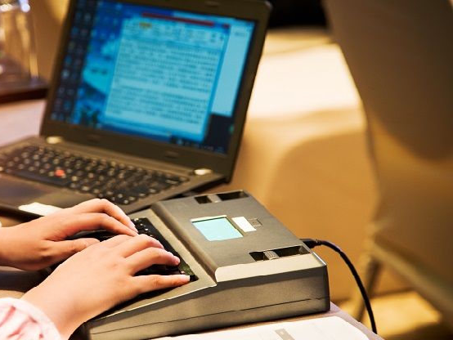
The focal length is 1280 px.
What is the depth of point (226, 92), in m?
1.471
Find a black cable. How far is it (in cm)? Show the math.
Location: (352, 270)
Opposite edges: (321, 239), (377, 333)
Size in pixels = sqrt((377 - 321)**2 + (333 - 239)**2) = 109 px
True size ~ 10.6 cm
Depth = focal length * true size / size in pixels = 1280 * 10.6 / 109 = 124.5 cm
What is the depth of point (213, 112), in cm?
147.5
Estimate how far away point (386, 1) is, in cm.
162.3
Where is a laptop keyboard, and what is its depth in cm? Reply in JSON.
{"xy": [80, 173], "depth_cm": 146.8}
